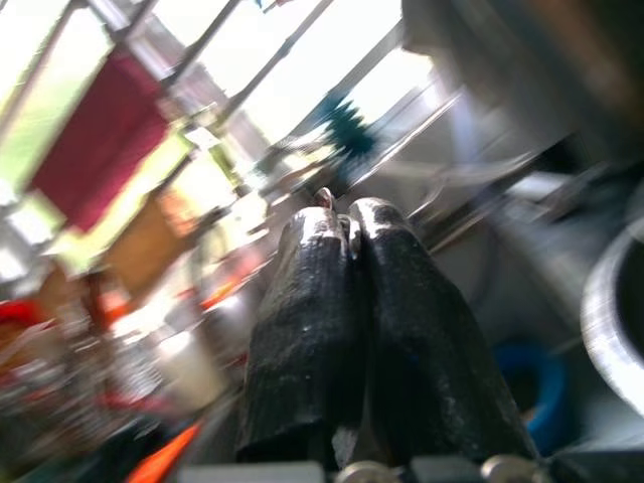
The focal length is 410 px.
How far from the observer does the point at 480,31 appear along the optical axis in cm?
32.9

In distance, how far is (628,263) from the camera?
20.0 cm

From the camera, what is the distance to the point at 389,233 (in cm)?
7.4

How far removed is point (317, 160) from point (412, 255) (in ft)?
1.31

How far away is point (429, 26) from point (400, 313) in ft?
1.38

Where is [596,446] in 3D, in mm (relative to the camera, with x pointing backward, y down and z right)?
(-414, 217, 286)

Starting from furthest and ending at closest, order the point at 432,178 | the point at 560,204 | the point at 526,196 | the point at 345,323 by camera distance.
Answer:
the point at 432,178
the point at 526,196
the point at 560,204
the point at 345,323

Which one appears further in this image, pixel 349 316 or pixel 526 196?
pixel 526 196

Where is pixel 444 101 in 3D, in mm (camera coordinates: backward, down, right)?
(-536, -180, 165)

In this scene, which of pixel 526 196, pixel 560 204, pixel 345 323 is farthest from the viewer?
pixel 526 196

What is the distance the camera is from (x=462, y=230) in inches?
20.58

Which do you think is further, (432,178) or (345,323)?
(432,178)

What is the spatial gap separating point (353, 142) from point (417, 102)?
0.580ft

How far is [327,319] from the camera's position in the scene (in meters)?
0.06

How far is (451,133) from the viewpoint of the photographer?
540 millimetres

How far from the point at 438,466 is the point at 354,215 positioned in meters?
0.05

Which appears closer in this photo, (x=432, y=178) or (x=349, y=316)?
(x=349, y=316)

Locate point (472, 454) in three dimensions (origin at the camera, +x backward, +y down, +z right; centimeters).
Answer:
(-5.3, 2.9, 2.0)

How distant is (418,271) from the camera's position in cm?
6.5

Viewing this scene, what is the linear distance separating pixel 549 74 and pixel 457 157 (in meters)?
0.23

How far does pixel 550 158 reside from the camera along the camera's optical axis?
0.41 meters

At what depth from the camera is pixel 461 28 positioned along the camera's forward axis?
38.3cm

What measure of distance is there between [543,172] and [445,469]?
43.7 cm
